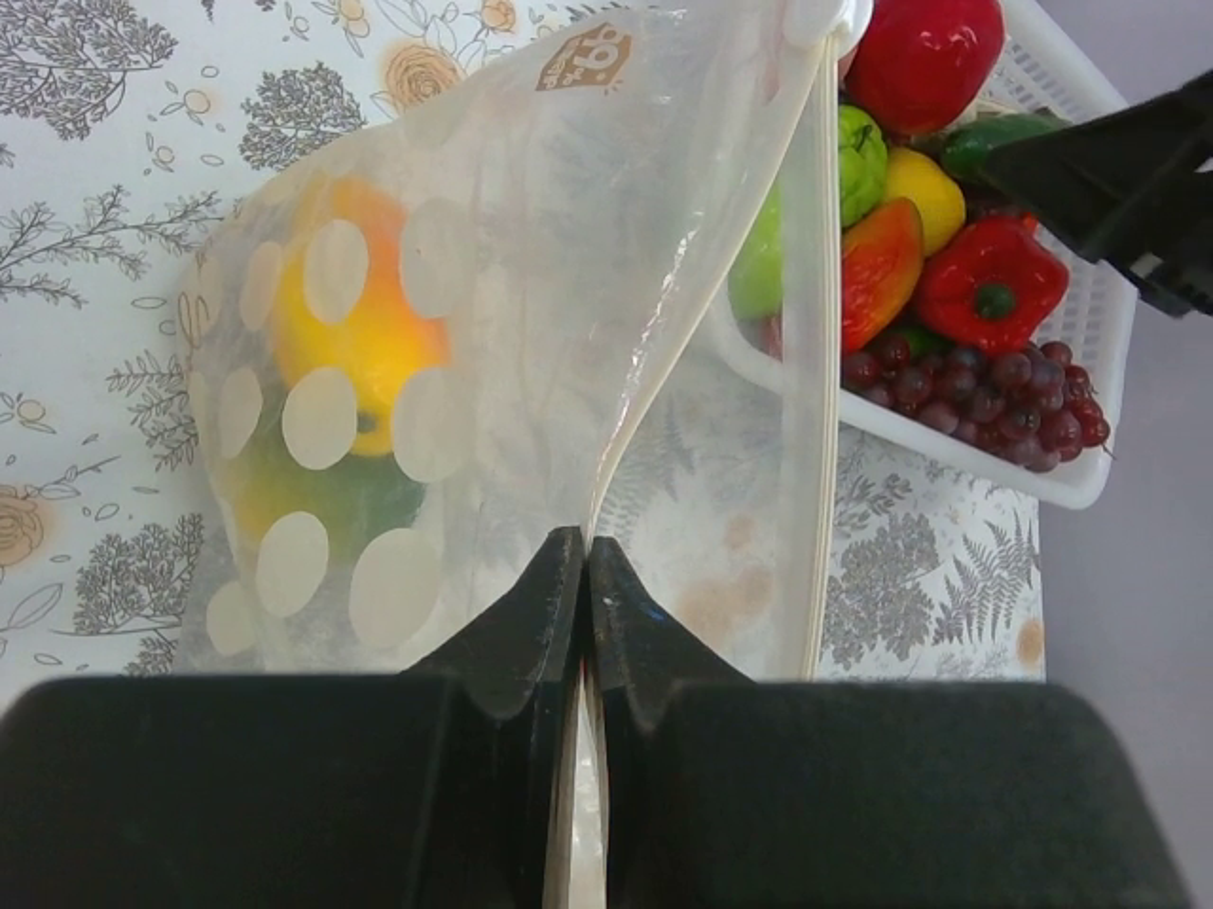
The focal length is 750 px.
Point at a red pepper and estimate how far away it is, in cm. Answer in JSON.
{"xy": [988, 292], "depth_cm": 41.2}
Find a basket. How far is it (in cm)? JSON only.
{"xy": [1043, 71], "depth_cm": 44.1}
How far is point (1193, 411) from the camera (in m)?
0.56
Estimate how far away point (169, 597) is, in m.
0.29
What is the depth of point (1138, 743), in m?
0.63
